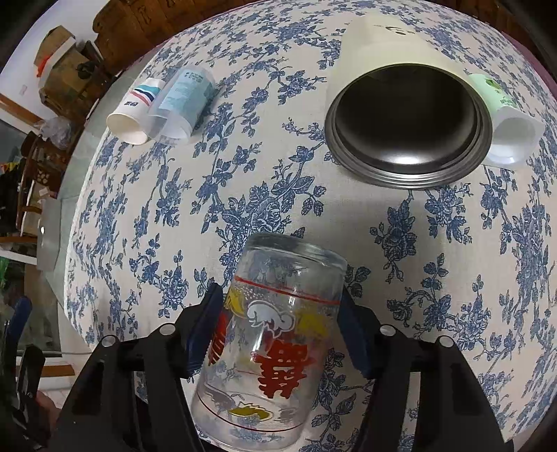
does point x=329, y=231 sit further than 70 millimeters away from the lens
Yes
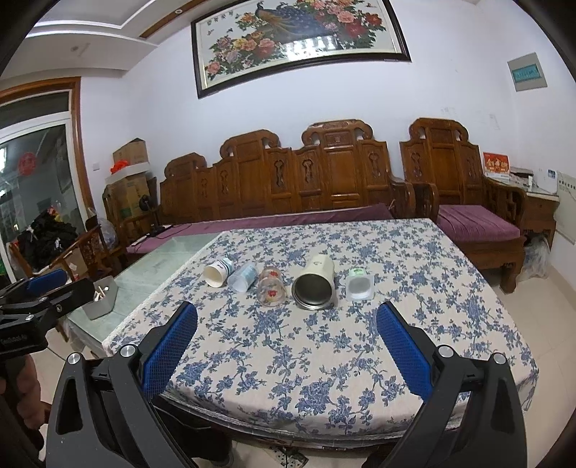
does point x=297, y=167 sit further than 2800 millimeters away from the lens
No
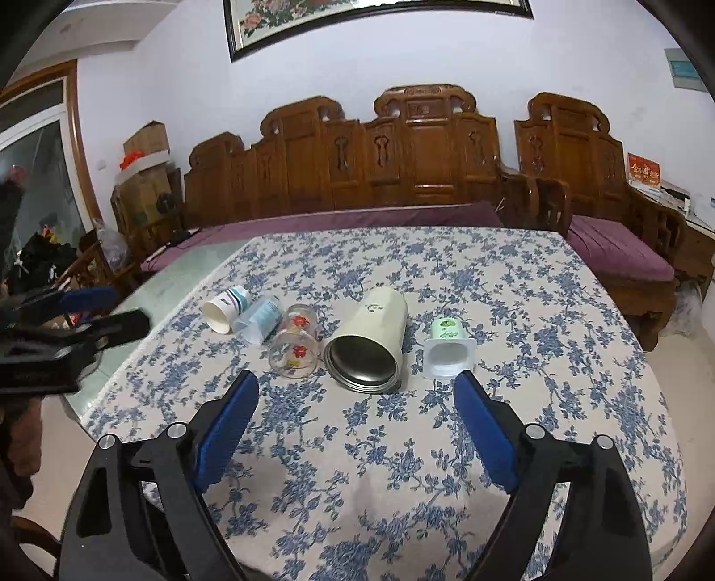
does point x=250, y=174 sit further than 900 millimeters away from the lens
Yes
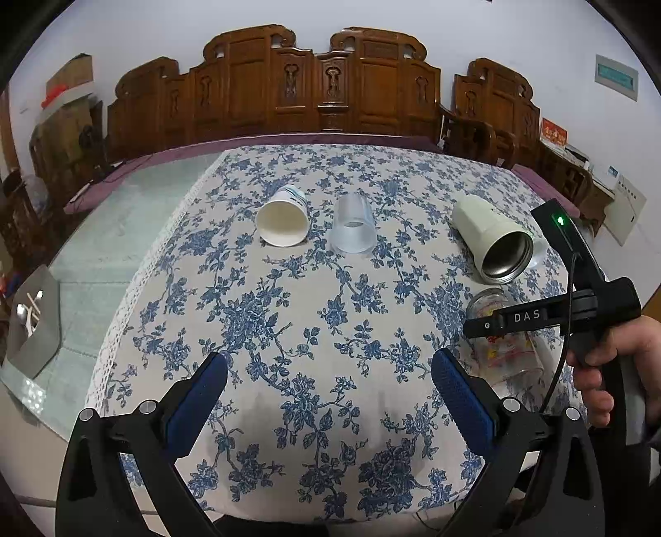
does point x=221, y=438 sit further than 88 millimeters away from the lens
Yes
